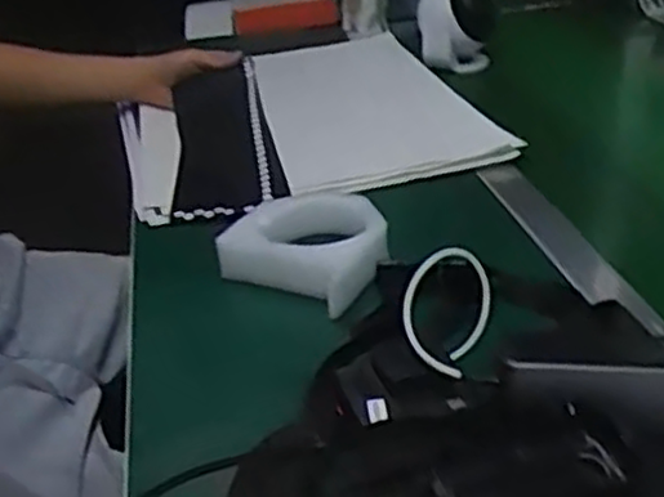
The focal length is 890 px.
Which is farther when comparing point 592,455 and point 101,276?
point 101,276

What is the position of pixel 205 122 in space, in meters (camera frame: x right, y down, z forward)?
(-0.160, -0.160, 1.124)

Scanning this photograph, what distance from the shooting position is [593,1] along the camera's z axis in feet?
4.832

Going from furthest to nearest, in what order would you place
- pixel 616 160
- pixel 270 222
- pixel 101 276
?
pixel 616 160 → pixel 101 276 → pixel 270 222

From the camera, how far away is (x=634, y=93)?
1574 mm

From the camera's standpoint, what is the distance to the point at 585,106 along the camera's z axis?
1504 mm

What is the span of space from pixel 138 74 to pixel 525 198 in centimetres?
49.3

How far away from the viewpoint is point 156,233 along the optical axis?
33.27 inches

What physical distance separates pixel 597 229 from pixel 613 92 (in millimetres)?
339

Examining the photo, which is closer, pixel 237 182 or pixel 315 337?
pixel 315 337

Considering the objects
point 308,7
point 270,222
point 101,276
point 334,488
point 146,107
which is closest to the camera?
point 334,488

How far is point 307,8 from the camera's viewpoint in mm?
1426

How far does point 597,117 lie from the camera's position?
5.061ft

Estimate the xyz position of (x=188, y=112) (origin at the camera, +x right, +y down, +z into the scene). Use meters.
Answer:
(-0.179, -0.170, 1.107)

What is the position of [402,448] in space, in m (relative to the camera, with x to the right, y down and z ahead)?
(0.040, 0.113, 0.501)

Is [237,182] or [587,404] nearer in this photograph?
[587,404]

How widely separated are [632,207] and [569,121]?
0.333 metres

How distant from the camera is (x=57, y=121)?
1.130 m

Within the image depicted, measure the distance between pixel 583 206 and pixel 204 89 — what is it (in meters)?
0.890

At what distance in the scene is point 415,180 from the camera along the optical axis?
908mm

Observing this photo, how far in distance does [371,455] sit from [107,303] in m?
0.488

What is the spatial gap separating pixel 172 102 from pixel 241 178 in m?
0.134

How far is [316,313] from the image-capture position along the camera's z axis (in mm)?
702
